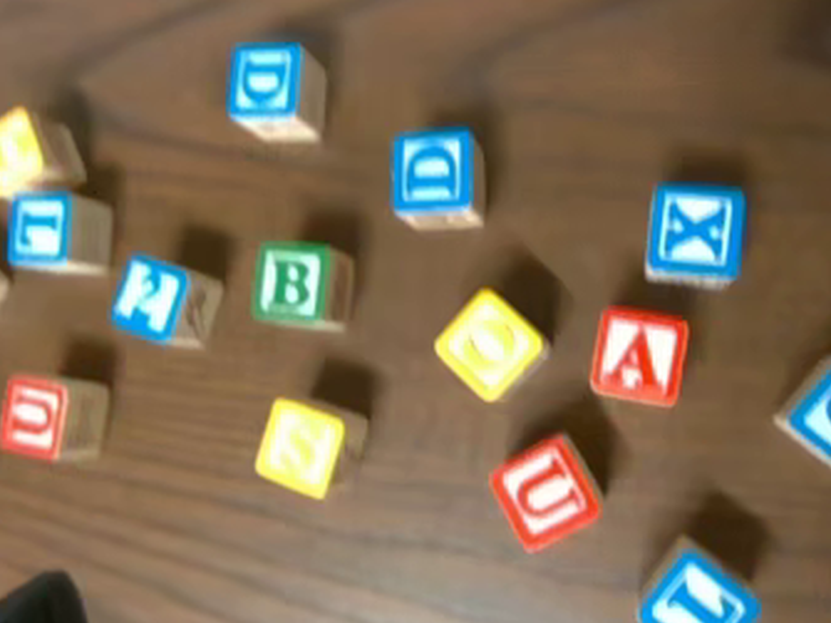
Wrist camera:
The animal-picture cube at (x=546, y=490), when compared with the blue-faced cube at (x=276, y=70) in the photo, sits on the right.
Looking at the image, the yellow cube at (x=489, y=346) is positioned relative to the animal-picture cube at (x=546, y=490) in this vertical direction: up.
For the blue-faced cube at (x=276, y=70) to get to the yellow cube at (x=489, y=346), it must be dragged across the image to the right.
For the animal-picture cube at (x=546, y=490) versus the blue-faced cube at (x=276, y=70) in the camera frame, the vertical direction is down.
